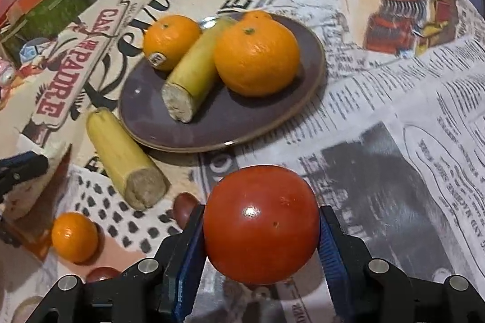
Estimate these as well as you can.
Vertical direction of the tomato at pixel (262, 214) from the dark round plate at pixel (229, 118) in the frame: down
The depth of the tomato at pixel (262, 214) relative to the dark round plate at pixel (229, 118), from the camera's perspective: closer.
